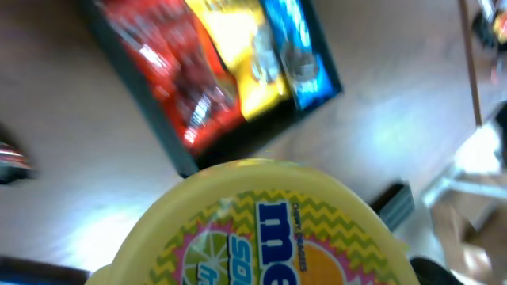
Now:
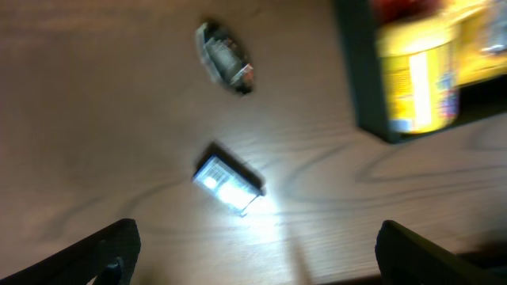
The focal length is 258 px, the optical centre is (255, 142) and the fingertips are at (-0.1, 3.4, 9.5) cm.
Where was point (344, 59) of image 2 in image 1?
[138, 108]
